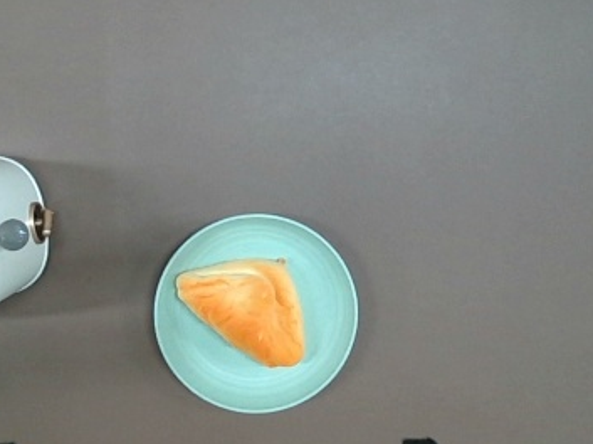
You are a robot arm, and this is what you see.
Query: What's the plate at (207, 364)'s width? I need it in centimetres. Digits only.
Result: 20.0
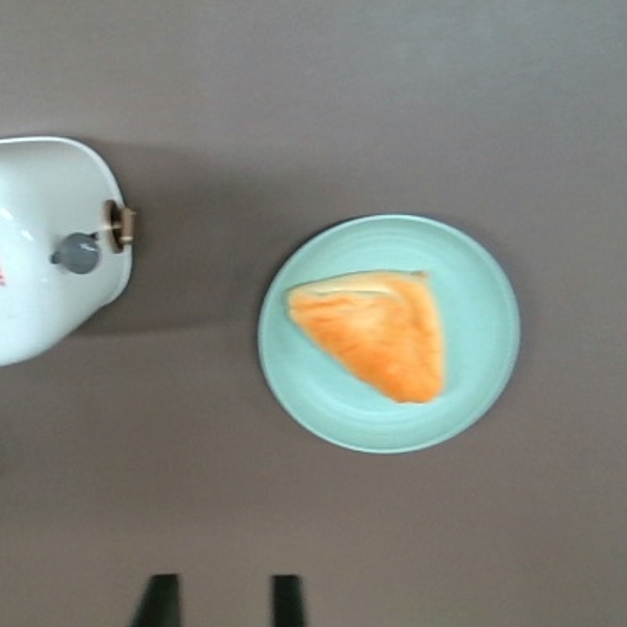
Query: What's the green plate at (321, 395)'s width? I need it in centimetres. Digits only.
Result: 20.5
